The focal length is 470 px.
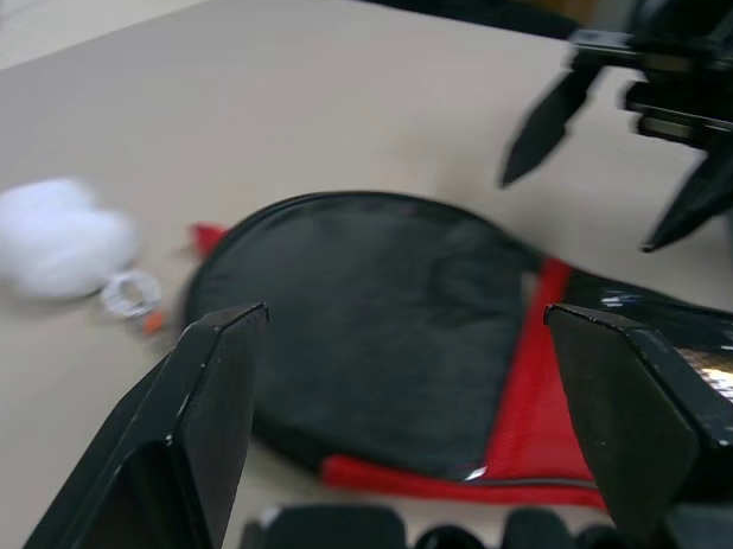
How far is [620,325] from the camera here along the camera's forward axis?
79 mm

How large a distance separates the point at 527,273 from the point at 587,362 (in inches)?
6.31

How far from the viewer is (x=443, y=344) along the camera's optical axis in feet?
0.68

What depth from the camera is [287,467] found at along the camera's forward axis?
17.6cm

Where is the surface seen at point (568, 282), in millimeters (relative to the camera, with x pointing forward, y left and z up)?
(234, -102, -4)

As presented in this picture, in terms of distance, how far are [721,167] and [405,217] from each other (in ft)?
0.48

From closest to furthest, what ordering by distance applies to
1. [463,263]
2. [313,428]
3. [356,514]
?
[356,514] → [313,428] → [463,263]

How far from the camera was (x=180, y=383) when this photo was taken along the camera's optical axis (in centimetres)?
6.6

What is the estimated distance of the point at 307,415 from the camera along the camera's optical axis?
17.9 cm

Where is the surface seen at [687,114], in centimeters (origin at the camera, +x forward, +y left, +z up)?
(20.1, -14.0, 7.0)

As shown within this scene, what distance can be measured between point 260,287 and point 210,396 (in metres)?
0.16

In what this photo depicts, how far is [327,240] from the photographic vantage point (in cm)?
25.2

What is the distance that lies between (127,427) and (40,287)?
0.20 m

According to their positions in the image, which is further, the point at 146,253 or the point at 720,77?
the point at 146,253

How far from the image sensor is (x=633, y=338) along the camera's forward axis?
0.245 feet

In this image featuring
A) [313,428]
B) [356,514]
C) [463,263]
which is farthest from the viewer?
[463,263]

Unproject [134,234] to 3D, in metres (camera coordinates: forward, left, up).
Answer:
(0.251, 0.124, 0.022)

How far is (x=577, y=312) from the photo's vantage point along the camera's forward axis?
0.09 metres

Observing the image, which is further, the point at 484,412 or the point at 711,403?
the point at 484,412

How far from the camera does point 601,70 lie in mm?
223

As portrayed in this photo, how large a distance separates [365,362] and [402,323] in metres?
0.03

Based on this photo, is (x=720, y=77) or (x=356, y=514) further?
(x=720, y=77)

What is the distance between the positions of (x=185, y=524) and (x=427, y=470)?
117 millimetres
